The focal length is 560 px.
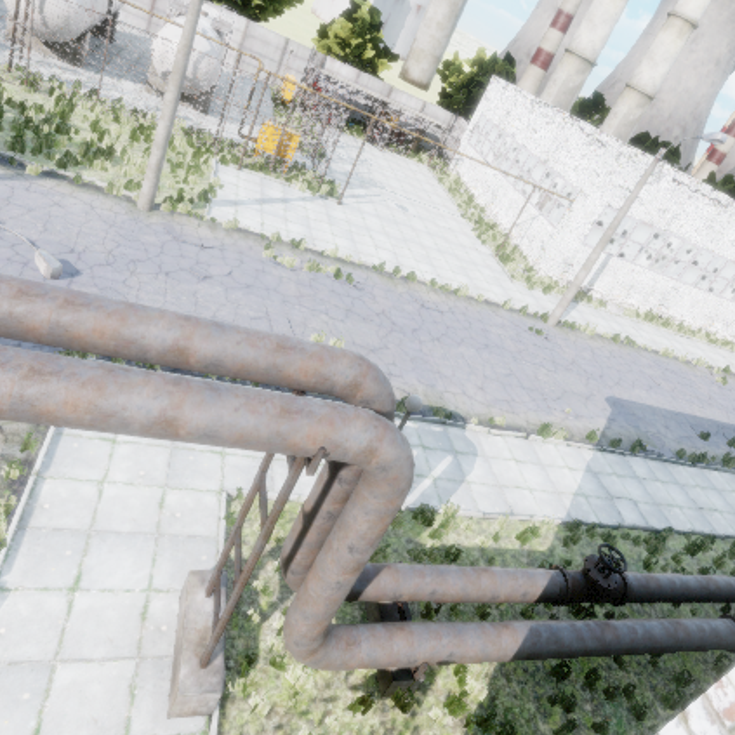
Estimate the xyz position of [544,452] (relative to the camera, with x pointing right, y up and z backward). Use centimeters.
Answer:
(542, -251, -1672)

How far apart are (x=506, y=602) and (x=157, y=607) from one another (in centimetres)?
597

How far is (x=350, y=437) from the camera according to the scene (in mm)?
5769

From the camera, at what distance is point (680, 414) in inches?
906

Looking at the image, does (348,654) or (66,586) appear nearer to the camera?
(348,654)

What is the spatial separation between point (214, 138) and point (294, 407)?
23908mm

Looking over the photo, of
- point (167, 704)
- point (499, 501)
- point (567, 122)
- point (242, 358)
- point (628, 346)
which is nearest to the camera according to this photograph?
point (242, 358)

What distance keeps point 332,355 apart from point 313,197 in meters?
21.2

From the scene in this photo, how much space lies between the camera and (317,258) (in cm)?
2110

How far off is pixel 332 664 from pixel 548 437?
10543mm

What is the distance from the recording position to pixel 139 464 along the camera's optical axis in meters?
11.3

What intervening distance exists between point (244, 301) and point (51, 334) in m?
11.4

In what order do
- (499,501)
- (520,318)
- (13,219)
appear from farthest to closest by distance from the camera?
(520,318)
(13,219)
(499,501)

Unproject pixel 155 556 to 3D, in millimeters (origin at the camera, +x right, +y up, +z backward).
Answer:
(-3382, -3010, -10012)

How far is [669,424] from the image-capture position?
21.8 metres

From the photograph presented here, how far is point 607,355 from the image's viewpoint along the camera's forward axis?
25.1 meters

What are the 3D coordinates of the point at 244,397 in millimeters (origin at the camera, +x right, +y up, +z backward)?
(-1124, -241, -5465)

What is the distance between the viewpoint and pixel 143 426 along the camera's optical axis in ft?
16.9

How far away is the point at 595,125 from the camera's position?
48238mm

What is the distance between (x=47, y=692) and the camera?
816 cm

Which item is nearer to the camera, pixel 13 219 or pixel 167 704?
pixel 167 704

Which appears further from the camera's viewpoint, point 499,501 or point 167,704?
point 499,501

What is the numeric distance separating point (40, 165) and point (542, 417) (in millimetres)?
17744
